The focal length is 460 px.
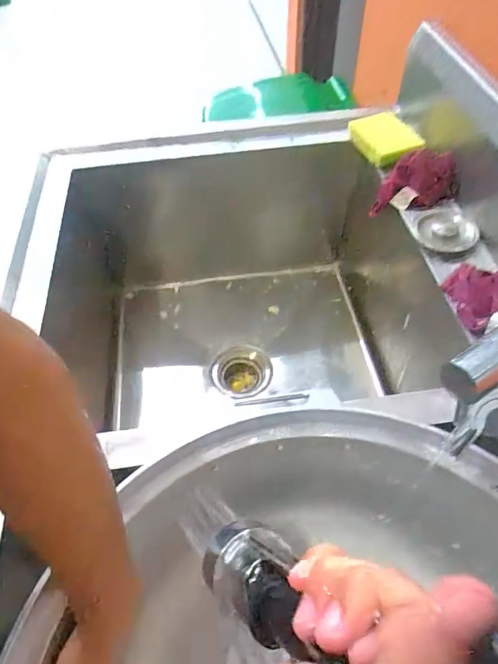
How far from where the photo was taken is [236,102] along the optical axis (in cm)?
108.8

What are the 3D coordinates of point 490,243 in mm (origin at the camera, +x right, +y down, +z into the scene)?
(312, -114, 589)

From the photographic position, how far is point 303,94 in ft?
3.789

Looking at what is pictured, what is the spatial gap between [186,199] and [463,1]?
2.280 ft

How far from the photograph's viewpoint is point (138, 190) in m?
0.818

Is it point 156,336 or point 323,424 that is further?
point 156,336

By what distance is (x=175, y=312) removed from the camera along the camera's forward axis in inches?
38.60

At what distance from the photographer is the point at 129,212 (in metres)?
0.853

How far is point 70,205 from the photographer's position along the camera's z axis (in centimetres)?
80.6

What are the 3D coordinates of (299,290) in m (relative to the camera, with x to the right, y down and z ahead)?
(0.109, -0.090, 0.995)

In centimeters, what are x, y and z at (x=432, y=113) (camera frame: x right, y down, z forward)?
(32.0, -38.3, 79.5)

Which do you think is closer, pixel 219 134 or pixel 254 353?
pixel 219 134

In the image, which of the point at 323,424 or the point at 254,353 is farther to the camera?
the point at 254,353

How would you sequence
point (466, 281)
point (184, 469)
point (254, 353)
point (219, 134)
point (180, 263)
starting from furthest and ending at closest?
point (180, 263) → point (254, 353) → point (219, 134) → point (466, 281) → point (184, 469)

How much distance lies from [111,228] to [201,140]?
0.233m

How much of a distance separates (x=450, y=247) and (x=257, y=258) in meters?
0.472

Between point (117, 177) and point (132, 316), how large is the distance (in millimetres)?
300

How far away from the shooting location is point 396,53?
117.6 centimetres

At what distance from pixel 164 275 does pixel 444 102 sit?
62.4cm

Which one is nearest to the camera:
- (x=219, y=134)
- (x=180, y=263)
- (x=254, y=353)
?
(x=219, y=134)

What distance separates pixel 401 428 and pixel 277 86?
0.997 meters

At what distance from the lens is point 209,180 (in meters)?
0.836

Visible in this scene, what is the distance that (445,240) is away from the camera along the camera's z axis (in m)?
0.610
